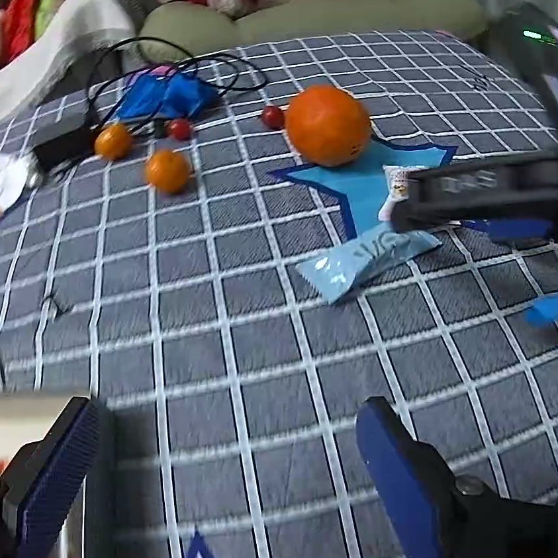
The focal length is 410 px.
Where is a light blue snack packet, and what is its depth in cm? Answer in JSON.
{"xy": [334, 271], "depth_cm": 24.0}
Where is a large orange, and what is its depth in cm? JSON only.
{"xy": [327, 124], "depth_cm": 27.8}
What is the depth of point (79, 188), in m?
0.357
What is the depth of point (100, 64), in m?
0.918
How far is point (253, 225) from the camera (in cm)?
29.0
